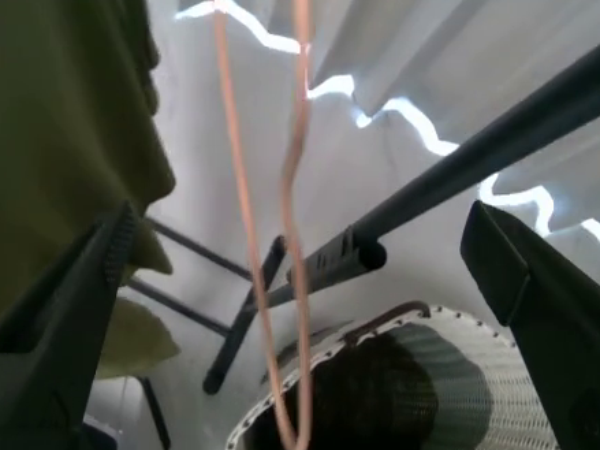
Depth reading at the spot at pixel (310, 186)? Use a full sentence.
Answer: By my estimate, the spot at pixel (310, 186) is 1171 mm from the camera.
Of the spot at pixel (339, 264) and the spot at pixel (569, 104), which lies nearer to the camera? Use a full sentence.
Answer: The nearer to the camera, of the spot at pixel (339, 264) and the spot at pixel (569, 104), is the spot at pixel (569, 104).
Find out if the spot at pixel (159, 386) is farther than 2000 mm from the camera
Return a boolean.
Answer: False
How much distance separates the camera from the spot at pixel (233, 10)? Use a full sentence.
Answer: From where the picture was taken, the spot at pixel (233, 10) is about 1224 mm away.
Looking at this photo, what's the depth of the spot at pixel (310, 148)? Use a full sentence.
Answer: From the viewpoint of this photo, the spot at pixel (310, 148) is 1200 mm away.
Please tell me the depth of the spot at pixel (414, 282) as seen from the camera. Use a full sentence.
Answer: The range from the camera to the spot at pixel (414, 282) is 1175 mm.
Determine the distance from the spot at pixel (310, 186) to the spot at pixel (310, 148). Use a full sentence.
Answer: Measured point to point, the spot at pixel (310, 186) and the spot at pixel (310, 148) are 109 mm apart.
